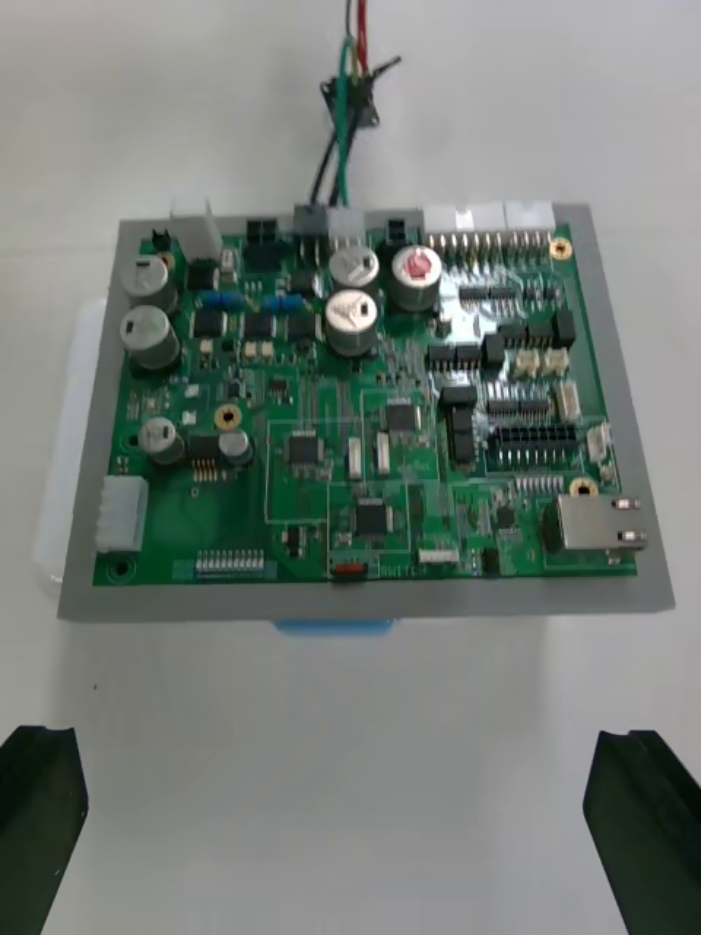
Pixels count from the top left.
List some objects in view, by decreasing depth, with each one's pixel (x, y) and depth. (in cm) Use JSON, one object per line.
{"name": "small black circuit board", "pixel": [202, 275], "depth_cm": 22.0}
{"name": "small black circuit board", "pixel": [307, 284], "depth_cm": 21.4}
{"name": "blue plastic part", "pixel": [211, 300], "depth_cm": 21.4}
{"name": "blue plastic part", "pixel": [291, 303], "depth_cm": 21.2}
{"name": "small black circuit board", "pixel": [206, 323], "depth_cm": 21.2}
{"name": "small black circuit board", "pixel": [257, 326], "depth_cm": 21.1}
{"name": "small black circuit board", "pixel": [301, 325], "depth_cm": 21.0}
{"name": "small black circuit board", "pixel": [276, 384], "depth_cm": 20.3}
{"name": "small black circuit board", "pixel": [402, 415], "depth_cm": 19.7}
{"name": "small black circuit board", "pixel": [300, 449], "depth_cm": 19.4}
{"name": "small black circuit board", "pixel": [463, 395], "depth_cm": 19.3}
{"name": "green circuit board", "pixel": [447, 447], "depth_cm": 19.2}
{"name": "small black circuit board", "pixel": [199, 446], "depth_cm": 19.2}
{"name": "small black circuit board", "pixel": [463, 452], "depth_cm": 18.8}
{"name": "small black circuit board", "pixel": [371, 519], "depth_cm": 18.4}
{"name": "small black circuit board", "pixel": [504, 514], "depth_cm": 18.3}
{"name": "small black circuit board", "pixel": [491, 566], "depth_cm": 17.7}
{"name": "gray flat panel", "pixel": [650, 590], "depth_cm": 17.4}

